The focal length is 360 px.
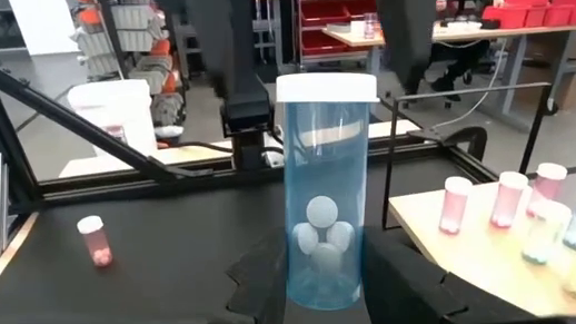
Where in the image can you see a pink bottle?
(93, 242)

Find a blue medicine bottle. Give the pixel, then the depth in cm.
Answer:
[324,177], 9.6 cm

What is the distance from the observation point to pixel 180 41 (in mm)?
3730

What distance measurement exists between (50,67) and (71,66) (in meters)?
0.302

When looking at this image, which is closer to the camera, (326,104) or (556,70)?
(326,104)

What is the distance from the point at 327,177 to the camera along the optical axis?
96 millimetres

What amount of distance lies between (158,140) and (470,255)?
2.517m

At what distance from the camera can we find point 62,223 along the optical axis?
53.1 cm

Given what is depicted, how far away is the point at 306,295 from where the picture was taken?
0.101 metres

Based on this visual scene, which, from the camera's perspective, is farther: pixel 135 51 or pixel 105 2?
pixel 135 51

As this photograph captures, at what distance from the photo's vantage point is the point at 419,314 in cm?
6.4

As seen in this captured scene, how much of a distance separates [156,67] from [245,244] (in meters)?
2.561

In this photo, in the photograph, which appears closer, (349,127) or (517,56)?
(349,127)

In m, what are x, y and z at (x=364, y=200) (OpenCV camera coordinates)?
(0.022, 0.011, 0.102)

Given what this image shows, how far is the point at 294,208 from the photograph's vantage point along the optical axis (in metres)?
0.101

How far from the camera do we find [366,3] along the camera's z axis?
4.136 metres

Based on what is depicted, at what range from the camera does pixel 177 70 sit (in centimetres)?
345.7

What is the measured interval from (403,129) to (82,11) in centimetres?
226.0

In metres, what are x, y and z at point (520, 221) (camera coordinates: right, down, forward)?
(0.275, 0.070, 0.420)
